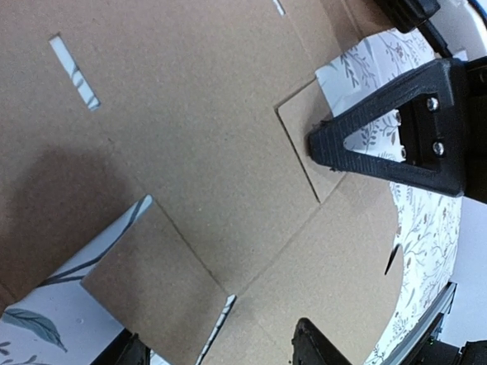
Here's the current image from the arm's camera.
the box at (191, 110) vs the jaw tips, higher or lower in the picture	higher
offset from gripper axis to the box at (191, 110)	left: 0.01m, up: 0.07m
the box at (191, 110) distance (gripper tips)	0.08m
